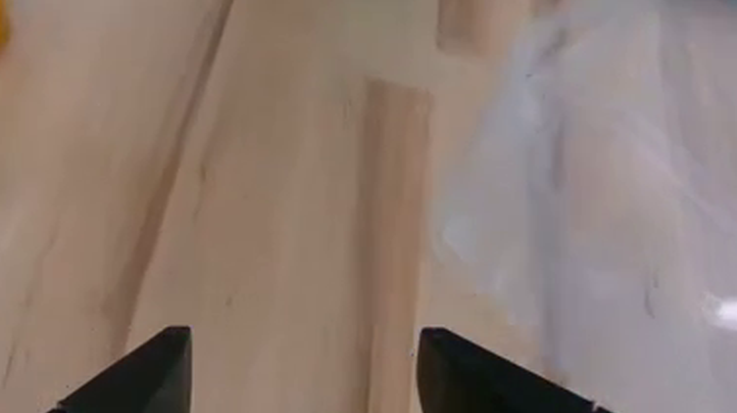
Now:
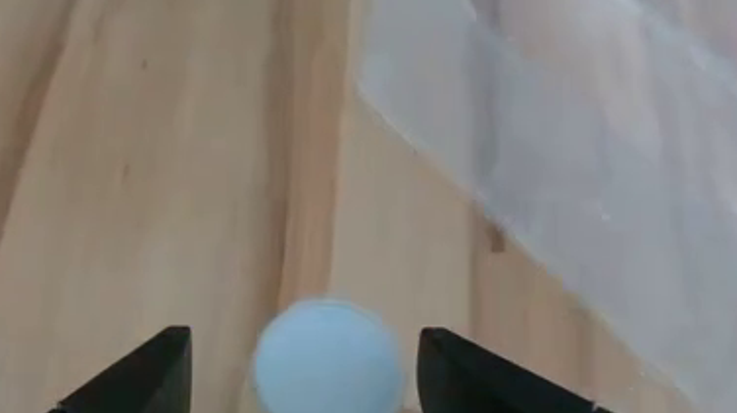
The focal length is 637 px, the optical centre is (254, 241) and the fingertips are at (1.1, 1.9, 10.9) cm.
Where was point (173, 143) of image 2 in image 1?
[271, 279]
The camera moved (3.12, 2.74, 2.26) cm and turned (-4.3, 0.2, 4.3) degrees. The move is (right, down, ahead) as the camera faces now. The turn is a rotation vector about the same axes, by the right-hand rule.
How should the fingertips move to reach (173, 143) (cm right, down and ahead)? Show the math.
In image 1: (271, 279)
Lens distortion: small
With the camera's turn undone = (271, 279) rotated by (4.3, -0.2, -4.3) degrees = (270, 230)
Parallax in x = 270 − 173 = 97 px
Pixels from centre = 270 − 254 = 16 px
Depth = (focal length × move right − pixels from centre × move ahead) ÷ parallax = (637 × 3.12 − 16 × 2.26) ÷ 97 = (1987.44 − 36.16) ÷ 97 = 1951.28 ÷ 97 = 20.1 cm
Right of the camera = (x − centre x) × depth ÷ focal length = (173 − 254) × 20.1 ÷ 637 = -2.6 cm
Down from the camera = (y − centre y) × depth ÷ focal length = (143 − 241) × 20.1 ÷ 637 = -3.1 cm
From the fingertips = (right, down, depth) − fingertips = (-2.6, -3.1, 20.1) − (1.1, 1.9, 10.9) = (-3.7, -5.0, 9.2) cm
Would closing now pinch that exact spot? no
